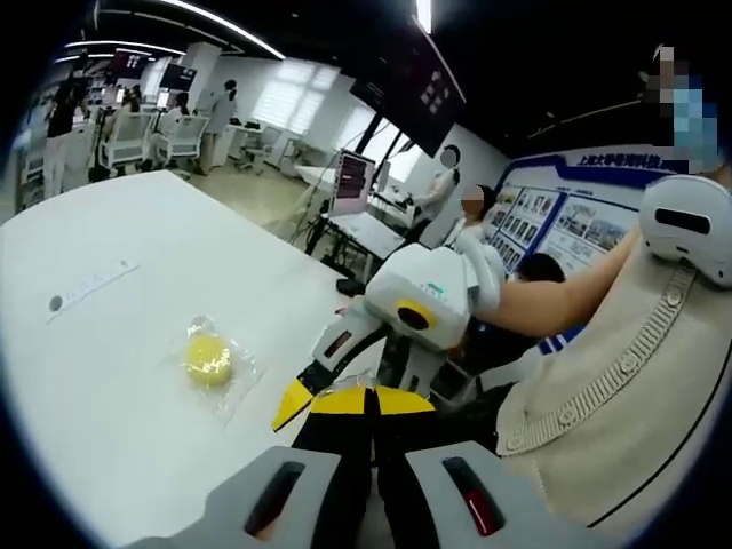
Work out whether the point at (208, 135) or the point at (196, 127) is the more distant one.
My answer is the point at (208, 135).
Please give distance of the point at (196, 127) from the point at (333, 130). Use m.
Best guess: 2.67 meters.
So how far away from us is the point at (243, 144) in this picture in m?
About 3.56 meters.
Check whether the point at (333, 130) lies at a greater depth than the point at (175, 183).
yes
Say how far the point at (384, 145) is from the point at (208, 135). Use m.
I get 3.05 meters.
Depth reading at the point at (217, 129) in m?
Around 2.42 meters.
